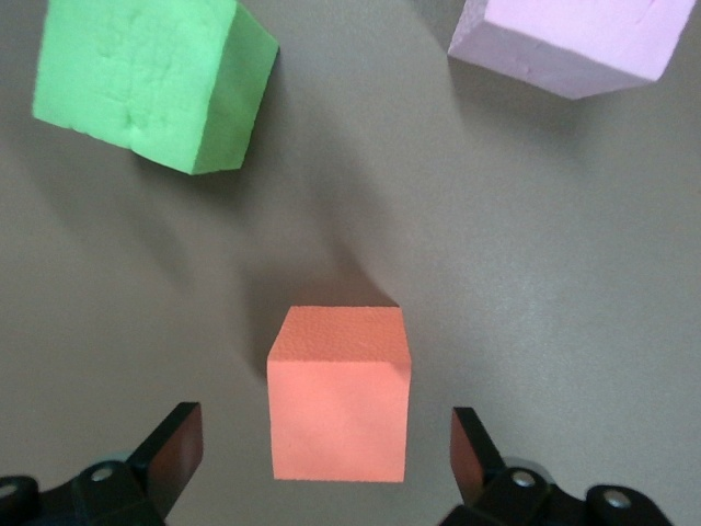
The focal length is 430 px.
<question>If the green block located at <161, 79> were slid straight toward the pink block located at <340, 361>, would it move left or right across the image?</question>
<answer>Right</answer>
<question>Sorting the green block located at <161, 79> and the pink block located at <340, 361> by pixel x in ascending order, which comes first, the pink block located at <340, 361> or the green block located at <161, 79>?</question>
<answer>The green block</answer>
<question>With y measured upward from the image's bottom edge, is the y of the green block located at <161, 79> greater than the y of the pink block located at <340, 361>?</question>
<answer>Yes</answer>
